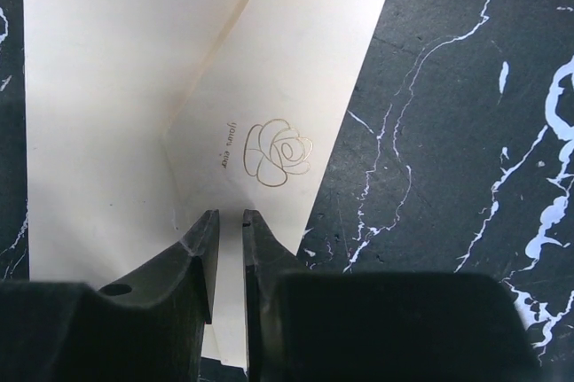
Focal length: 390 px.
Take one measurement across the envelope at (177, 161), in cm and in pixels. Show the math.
True size ≈ 11.3 cm
Opposite edges: (27, 161), (326, 161)
Apparent size = 326 - 27 = 299 px
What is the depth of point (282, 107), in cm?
13.4
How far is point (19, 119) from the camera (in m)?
0.14
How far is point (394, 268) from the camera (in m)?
0.16
